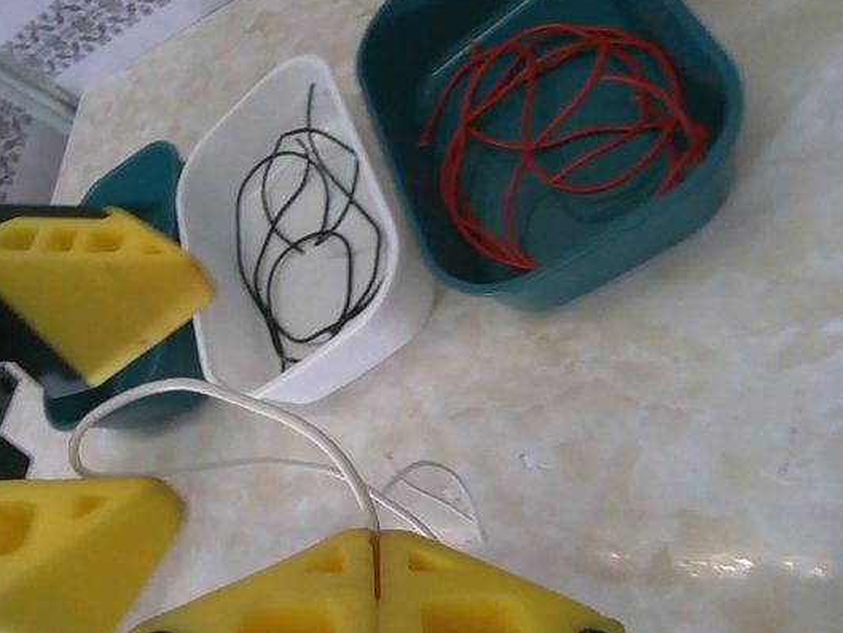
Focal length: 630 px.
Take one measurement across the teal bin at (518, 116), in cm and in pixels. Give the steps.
Real span: about 16.6 cm
Edges: (394, 179), (702, 25)
Span in the image = sqrt((702 - 394)^2 + (179 - 25)^2) = 344 px
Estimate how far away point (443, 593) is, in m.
0.071
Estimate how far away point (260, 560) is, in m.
0.421
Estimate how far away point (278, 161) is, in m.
0.534
